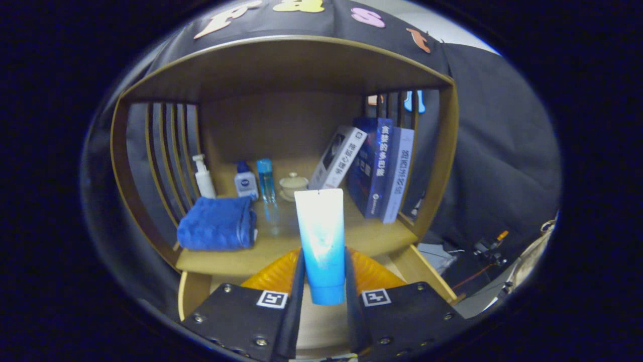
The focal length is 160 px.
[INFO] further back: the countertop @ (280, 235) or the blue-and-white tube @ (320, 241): the countertop
